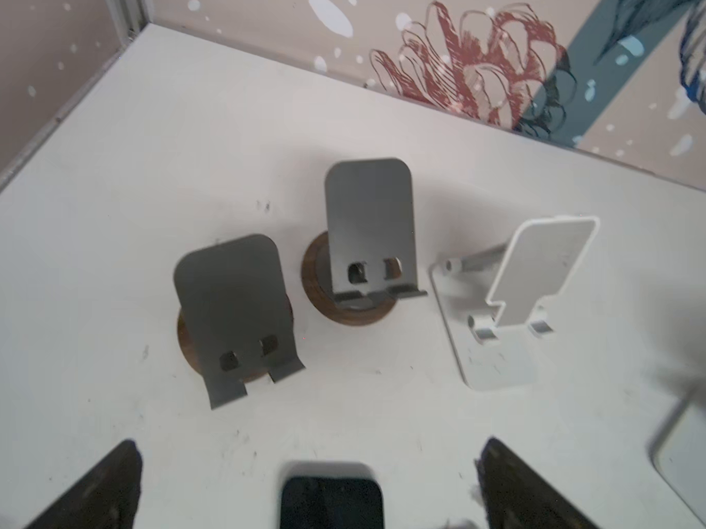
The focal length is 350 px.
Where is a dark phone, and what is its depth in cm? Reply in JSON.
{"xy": [331, 527], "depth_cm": 23.5}
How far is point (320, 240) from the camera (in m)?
0.33
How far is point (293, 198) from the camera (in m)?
0.36
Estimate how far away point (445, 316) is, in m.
0.32
